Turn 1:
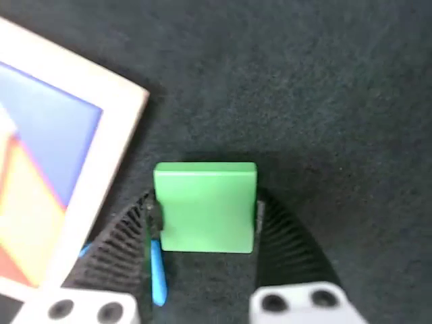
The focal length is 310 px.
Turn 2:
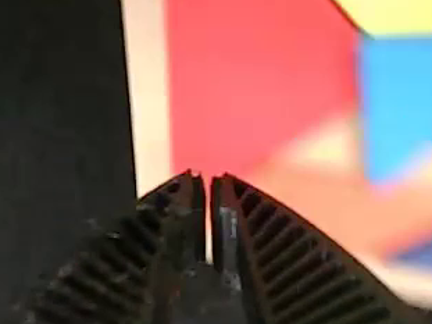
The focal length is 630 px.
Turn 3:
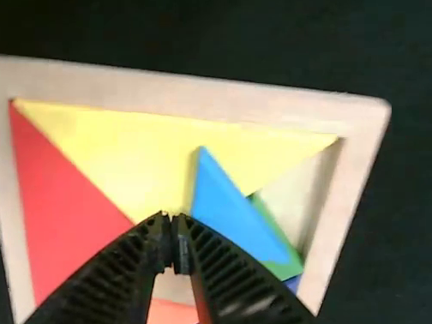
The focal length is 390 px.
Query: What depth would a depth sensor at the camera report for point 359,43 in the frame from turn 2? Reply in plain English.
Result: From where the picture was taken, point 359,43 in the frame from turn 2 is about 125 millimeters away.
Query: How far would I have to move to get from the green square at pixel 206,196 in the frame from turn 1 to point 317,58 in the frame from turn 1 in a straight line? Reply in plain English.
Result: Measured in 3D, the distance from the green square at pixel 206,196 in the frame from turn 1 to point 317,58 in the frame from turn 1 is 63 millimeters.
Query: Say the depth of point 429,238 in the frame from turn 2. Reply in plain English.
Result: From the look of it, point 429,238 in the frame from turn 2 is 150 millimeters from the camera.
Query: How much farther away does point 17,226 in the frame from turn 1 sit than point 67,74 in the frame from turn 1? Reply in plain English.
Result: Depth-wise, point 17,226 in the frame from turn 1 exceeds point 67,74 in the frame from turn 1 by 27 millimeters.
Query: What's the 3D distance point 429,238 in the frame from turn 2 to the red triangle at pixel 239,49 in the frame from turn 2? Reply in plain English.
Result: The red triangle at pixel 239,49 in the frame from turn 2 lies at a distance from point 429,238 in the frame from turn 2 of about 65 millimeters.
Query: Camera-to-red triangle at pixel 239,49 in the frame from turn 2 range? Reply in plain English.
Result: In camera coordinates, the red triangle at pixel 239,49 in the frame from turn 2 has a depth of 132 millimeters.
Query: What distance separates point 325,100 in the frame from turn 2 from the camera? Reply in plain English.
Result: Relative to the camera, point 325,100 in the frame from turn 2 sits at a depth of 135 millimeters.
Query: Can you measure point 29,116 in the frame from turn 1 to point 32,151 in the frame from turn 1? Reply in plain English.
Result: The straight-line distance between point 29,116 in the frame from turn 1 and point 32,151 in the frame from turn 1 is 13 millimeters.
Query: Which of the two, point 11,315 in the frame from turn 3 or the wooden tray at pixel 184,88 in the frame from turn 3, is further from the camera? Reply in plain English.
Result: From the camera's viewpoint, the farther of point 11,315 in the frame from turn 3 and the wooden tray at pixel 184,88 in the frame from turn 3 is point 11,315 in the frame from turn 3.
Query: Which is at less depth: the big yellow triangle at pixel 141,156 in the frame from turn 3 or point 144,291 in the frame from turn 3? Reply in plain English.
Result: Comparing the big yellow triangle at pixel 141,156 in the frame from turn 3 with point 144,291 in the frame from turn 3, the nearer to the camera is point 144,291 in the frame from turn 3.
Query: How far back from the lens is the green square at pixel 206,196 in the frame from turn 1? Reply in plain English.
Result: The distance between the camera and the green square at pixel 206,196 in the frame from turn 1 comes out to 115 millimeters.
